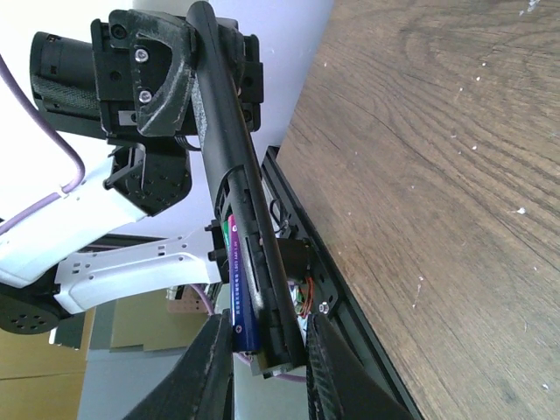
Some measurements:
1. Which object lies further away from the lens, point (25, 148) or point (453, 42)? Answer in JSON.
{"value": "point (25, 148)"}
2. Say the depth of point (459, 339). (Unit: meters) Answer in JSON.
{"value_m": 0.284}
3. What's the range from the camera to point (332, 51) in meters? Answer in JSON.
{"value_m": 0.534}
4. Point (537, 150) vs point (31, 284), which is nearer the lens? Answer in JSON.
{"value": "point (537, 150)"}
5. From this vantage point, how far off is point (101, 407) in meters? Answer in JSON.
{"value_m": 2.845}
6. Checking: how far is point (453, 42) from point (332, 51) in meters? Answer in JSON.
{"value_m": 0.243}
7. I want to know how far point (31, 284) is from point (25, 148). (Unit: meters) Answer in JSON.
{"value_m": 0.326}
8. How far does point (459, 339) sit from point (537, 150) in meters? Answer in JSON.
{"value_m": 0.161}
